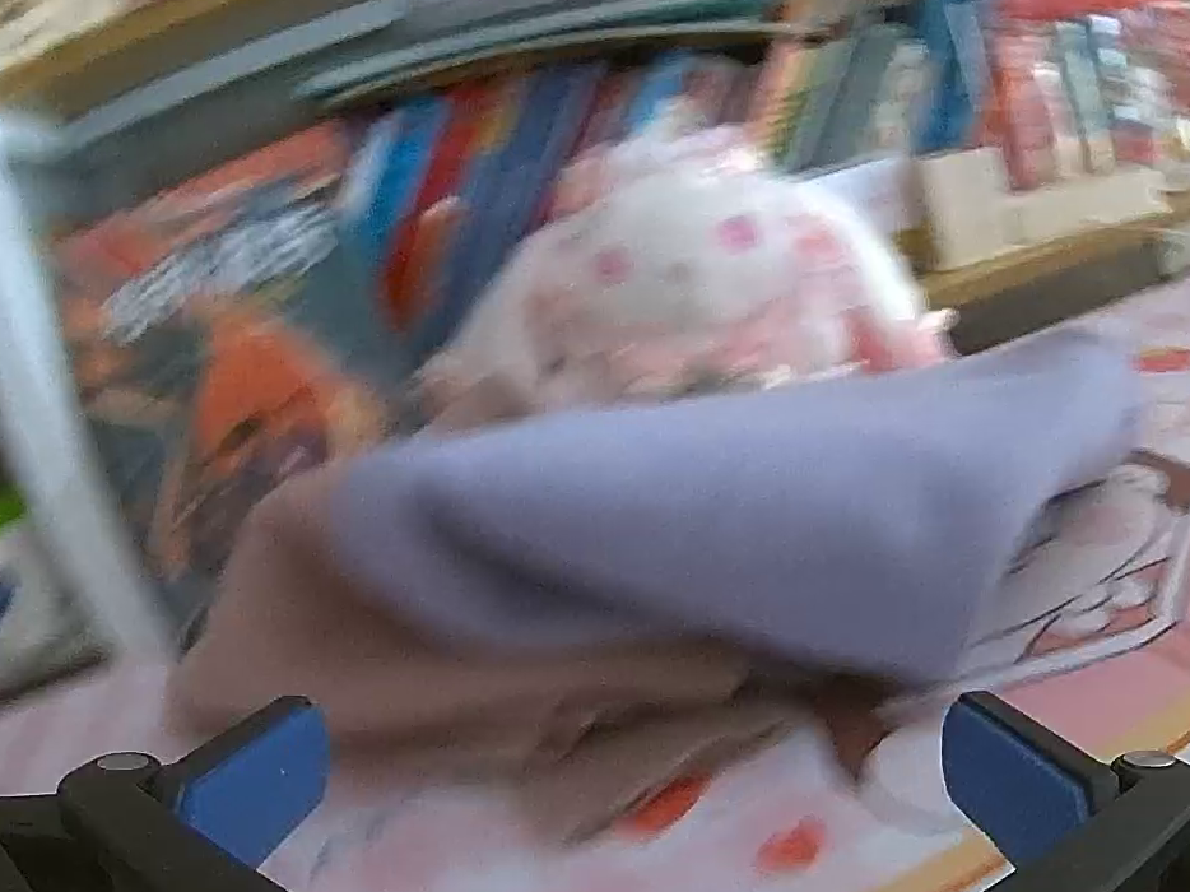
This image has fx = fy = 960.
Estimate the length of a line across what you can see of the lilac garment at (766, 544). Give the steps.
True size ≈ 19.5 cm
Opposite edges: (388, 606), (1053, 497)
Size in the image = √((1053 - 388)² + (606 - 497)²) = 674 px
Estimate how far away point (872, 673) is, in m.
0.29
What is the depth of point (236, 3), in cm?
43.8
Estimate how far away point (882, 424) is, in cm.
27.0
